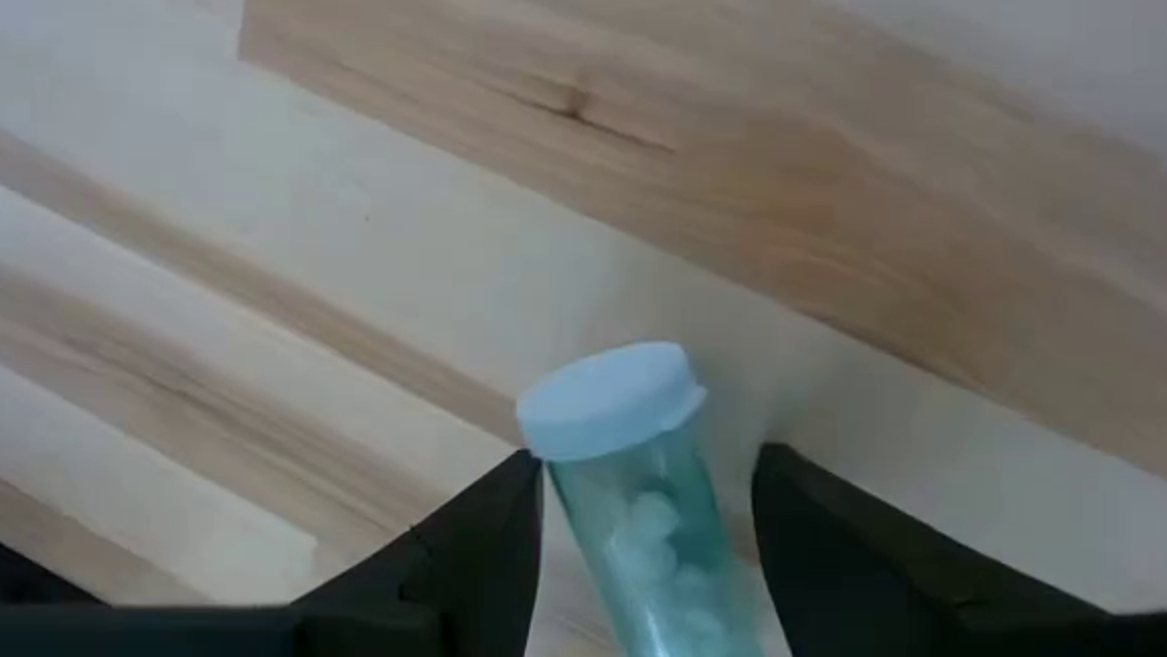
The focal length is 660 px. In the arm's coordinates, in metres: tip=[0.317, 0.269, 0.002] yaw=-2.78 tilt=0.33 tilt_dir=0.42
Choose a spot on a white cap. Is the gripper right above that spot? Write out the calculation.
White cap: pixel (625, 394)
Spot straight below the gripper: (653, 474)
Error right in the image ≈ -0.003 m
Error up in the image ≈ 0.016 m
Image right, in the arm's axes = (cos(yaw), sin(yaw)) = (cos(-2.78), sin(-2.78)) = (-0.935, -0.354)
Image up, in the arm's axes = (-sin(yaw), cos(yaw)) = (0.354, -0.935)
Move = error right * image right + error up * image up = -0.003 * (-0.935, -0.354) + 0.016 * (0.354, -0.935) = (0.008, -0.014) m
Target = tip + move = (0.317, 0.269) + (0.008, -0.014) = (0.325, 0.255) m
Length of the move = sqrt(0.008^2 + (-0.014)^2) = 0.016 m
Lined up (within 0.02 m)? 0.016 < 0.02, so yes
